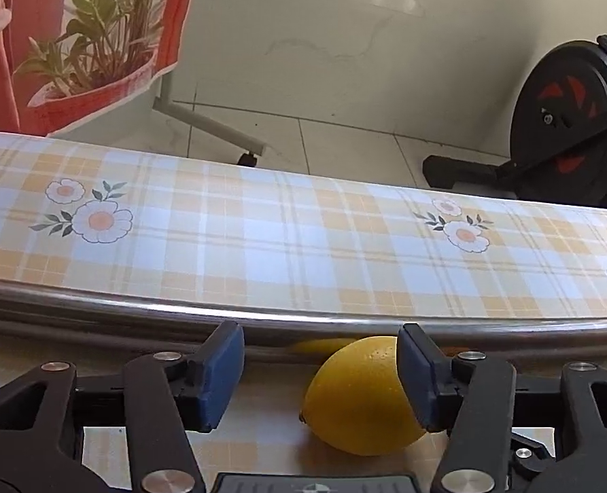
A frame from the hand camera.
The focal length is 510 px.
Prompt: What is the depth value of the spot at <164, 334>?
Response: around 23.5 cm

Prompt: Along the viewing direction, how far away is the spot at <248, 48>?
Response: around 123.5 cm

Prompt: Along the viewing direction, how far away is the spot at <83, 295>?
Response: around 22.8 cm

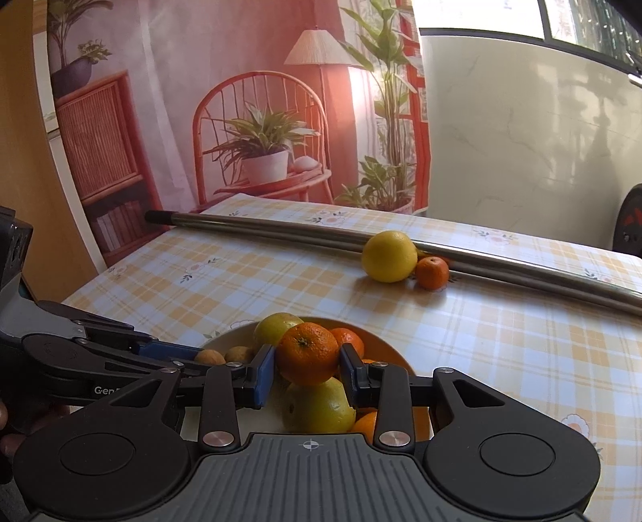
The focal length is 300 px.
Prompt: What is the depth value of the spot at <509, 249>?
Response: around 35.0 cm

Prompt: Along the viewing direction, how far away is the spot at <396, 315>?
Response: around 28.3 cm

Prompt: Along the viewing direction, how far away is the spot at <184, 227>?
Response: around 56.7 cm

